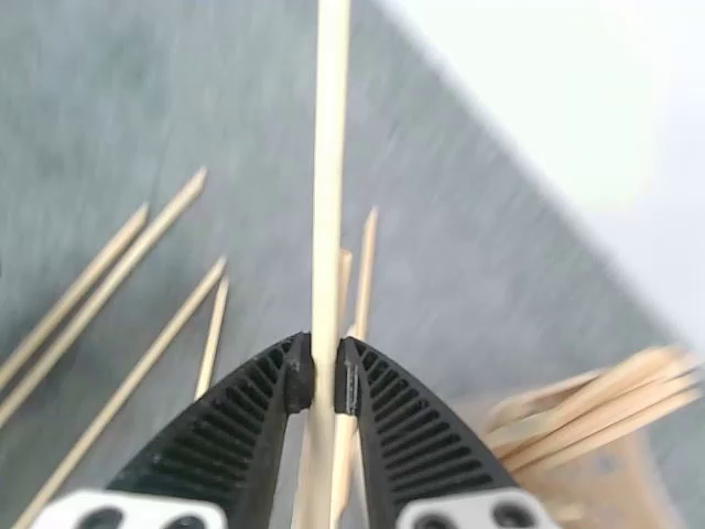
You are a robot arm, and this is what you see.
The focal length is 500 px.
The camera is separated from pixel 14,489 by 26 cm.
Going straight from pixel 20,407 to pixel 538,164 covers 40 cm.
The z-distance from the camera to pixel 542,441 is 21 cm.
